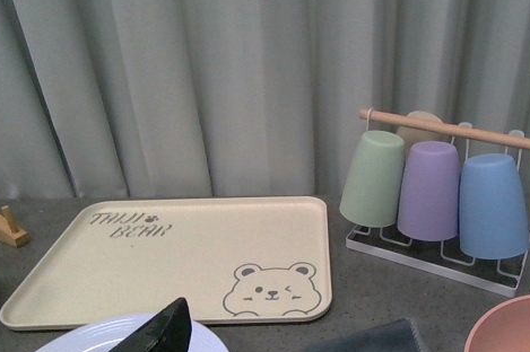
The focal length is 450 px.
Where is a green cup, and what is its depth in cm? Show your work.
Pixel: (370, 198)
Edges: (365, 226), (384, 131)
Apparent span = sqrt((384 - 365)^2 + (226 - 131)^2) = 97 px
True span: about 12.4 cm
Depth = focal length * true span / apparent span = 450 * 12.4 / 97 = 57.5 cm
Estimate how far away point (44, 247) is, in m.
0.636
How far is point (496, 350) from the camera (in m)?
0.397
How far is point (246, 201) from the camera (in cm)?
73.4
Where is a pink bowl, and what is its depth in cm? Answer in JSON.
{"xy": [523, 324], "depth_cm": 40.2}
